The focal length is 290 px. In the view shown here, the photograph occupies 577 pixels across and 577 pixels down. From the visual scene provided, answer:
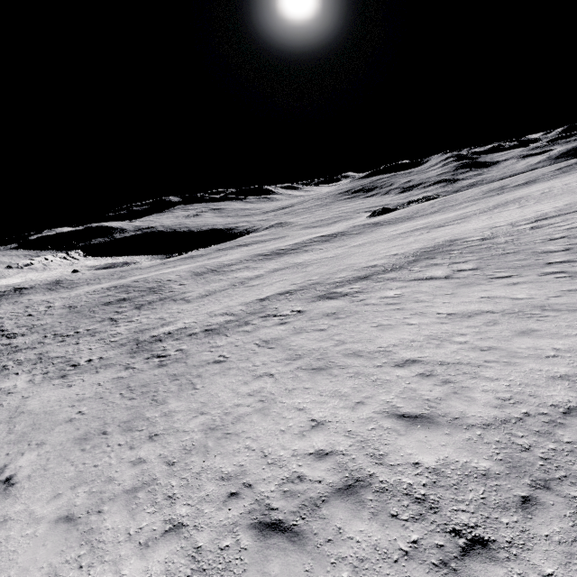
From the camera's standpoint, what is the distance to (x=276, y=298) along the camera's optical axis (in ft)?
76.0

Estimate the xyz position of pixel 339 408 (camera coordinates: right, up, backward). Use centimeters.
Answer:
(152, -359, -860)

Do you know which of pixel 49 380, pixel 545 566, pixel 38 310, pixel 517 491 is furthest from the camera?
pixel 38 310

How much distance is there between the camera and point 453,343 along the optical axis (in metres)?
10.3

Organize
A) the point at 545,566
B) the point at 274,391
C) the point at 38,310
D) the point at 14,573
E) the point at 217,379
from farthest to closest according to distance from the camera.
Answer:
1. the point at 38,310
2. the point at 217,379
3. the point at 274,391
4. the point at 14,573
5. the point at 545,566

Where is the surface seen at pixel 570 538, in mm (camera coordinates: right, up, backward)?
(4295, -3814, -4398)

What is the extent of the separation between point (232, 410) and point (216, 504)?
11.5ft

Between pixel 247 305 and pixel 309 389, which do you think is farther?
pixel 247 305

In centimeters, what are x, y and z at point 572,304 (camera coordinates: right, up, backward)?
(1054, -59, -1073)

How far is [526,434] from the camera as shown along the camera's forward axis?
6227 mm

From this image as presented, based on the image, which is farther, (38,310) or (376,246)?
(38,310)

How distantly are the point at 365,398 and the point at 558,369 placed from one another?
516 cm

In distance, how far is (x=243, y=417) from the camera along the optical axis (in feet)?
31.0

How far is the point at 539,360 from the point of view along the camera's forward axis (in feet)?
27.3

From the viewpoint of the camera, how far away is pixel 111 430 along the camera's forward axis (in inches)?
438

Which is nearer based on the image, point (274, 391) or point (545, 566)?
point (545, 566)

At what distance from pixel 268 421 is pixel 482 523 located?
5.62 m

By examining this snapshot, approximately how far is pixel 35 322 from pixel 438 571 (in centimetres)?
4688

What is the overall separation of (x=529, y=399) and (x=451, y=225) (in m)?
31.1

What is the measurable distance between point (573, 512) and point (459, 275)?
14.0 metres

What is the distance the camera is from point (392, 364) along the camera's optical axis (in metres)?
10.0

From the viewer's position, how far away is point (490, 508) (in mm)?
5047

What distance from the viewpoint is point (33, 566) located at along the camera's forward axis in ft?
21.0
